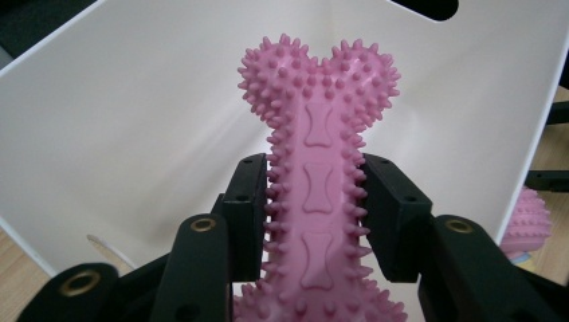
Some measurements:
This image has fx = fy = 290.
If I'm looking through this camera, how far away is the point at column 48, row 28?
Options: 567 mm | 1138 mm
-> 1138 mm
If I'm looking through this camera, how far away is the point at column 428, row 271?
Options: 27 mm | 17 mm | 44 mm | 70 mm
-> 70 mm
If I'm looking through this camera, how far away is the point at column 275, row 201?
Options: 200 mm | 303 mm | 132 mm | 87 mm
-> 87 mm
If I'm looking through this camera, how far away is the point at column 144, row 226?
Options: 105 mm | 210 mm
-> 210 mm
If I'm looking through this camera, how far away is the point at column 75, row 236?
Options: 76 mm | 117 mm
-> 117 mm
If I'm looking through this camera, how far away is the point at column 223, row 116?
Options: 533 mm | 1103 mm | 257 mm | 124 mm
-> 257 mm
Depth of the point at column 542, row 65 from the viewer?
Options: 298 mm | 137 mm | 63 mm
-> 137 mm
